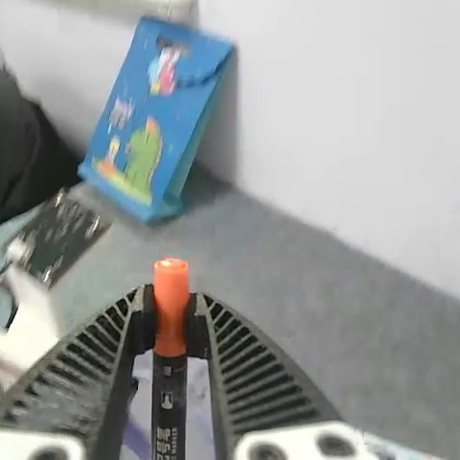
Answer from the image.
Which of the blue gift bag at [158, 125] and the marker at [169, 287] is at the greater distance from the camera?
The blue gift bag.
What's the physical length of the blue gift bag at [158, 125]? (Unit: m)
0.280 m.
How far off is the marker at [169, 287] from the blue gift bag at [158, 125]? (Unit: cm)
55.0 cm.
